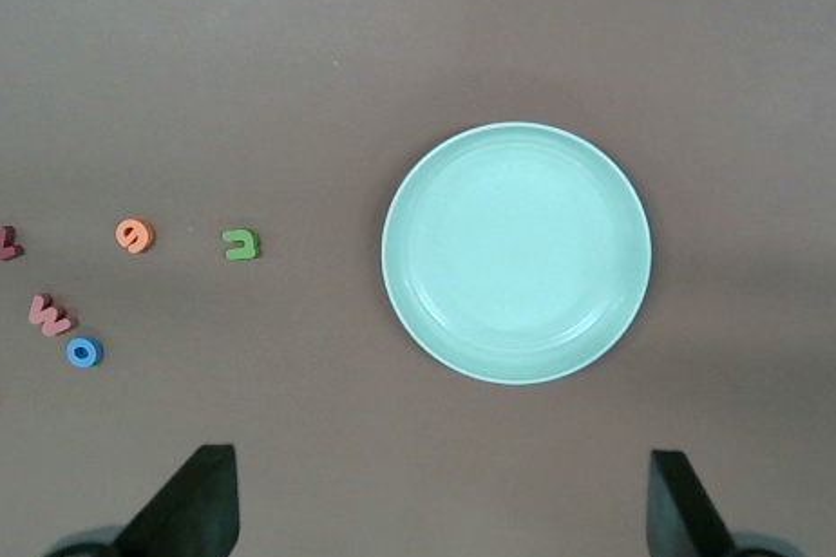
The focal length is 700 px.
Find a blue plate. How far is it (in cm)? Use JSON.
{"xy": [516, 239], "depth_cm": 53.2}
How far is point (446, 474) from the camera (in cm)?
57.8
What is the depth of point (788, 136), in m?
0.514
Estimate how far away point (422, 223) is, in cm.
52.9
